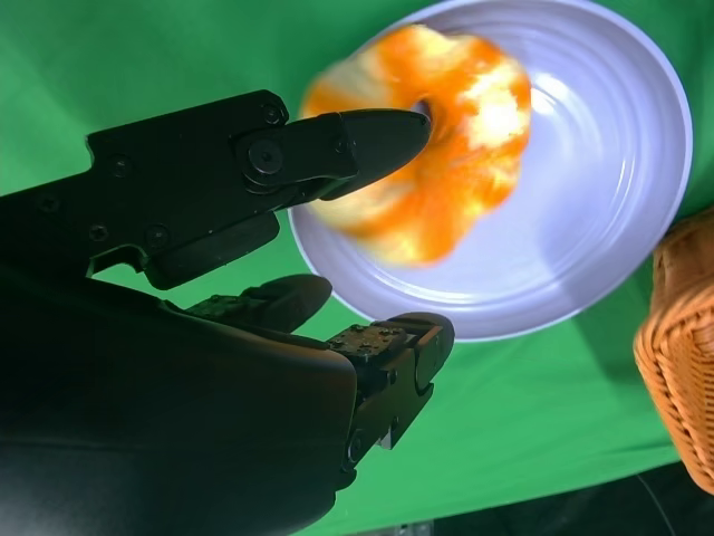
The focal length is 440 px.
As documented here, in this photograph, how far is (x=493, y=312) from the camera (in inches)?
10.78

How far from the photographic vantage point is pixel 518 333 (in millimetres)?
274

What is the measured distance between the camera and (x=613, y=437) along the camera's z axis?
0.352 meters

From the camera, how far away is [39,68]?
0.213 metres

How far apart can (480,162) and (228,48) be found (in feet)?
0.424

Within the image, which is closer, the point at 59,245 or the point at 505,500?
the point at 59,245

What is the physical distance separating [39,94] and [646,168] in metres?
0.308

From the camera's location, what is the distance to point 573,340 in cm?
29.4

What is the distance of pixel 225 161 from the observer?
3.11 inches

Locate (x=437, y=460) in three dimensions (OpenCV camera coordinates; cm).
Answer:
(6.9, 17.7, 39.5)

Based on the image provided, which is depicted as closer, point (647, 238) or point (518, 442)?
point (647, 238)

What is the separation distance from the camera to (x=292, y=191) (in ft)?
0.290

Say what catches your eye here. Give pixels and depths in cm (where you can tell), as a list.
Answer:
- plate [602, 168]: 21.7 cm
- ring bread [459, 156]

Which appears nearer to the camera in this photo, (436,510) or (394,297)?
(394,297)

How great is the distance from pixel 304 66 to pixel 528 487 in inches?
16.20

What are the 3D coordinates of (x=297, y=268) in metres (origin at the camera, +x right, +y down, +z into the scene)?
(-0.041, 0.001, 0.275)

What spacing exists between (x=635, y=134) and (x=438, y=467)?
1.061 feet

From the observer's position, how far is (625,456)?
1.186ft
